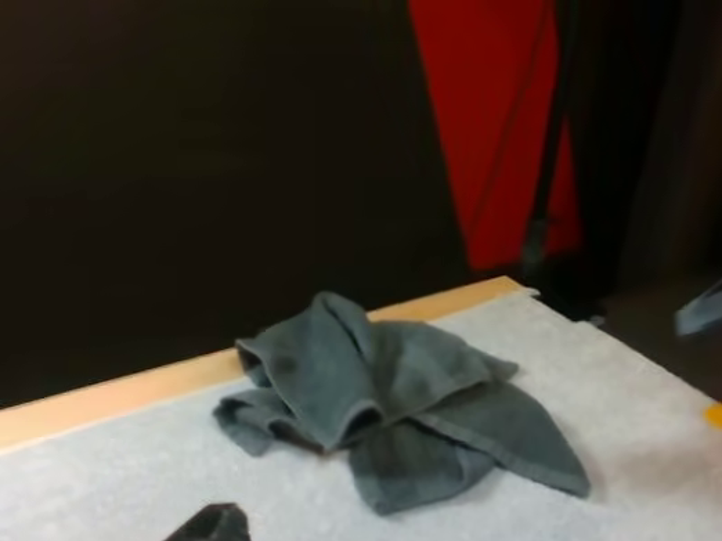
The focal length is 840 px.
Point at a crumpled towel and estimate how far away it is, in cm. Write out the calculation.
Location: (394, 407)
Endpoints: (237, 341), (565, 493)
Size in the image = sqrt((565 - 237)^2 + (493 - 341)^2) = 362 px
Physical size: about 32.3 cm
Distance = focal length * physical size / size in the image = 840 * 32.3 / 362 = 75.0 cm
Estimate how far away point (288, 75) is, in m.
1.274
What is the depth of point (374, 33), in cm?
133.6
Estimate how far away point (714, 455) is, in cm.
74.3
